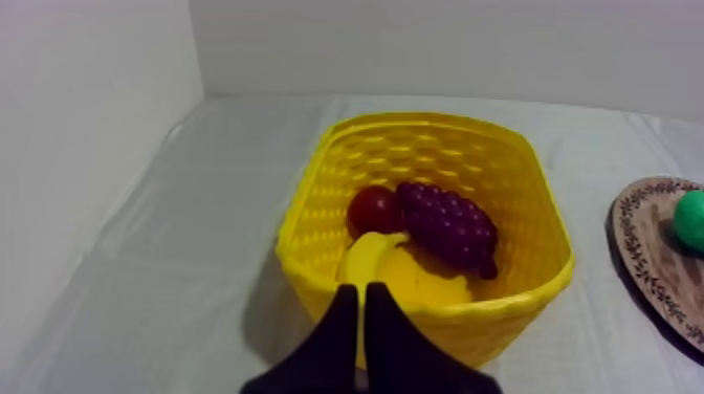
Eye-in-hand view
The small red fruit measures 50 mm across.
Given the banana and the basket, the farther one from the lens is the banana.
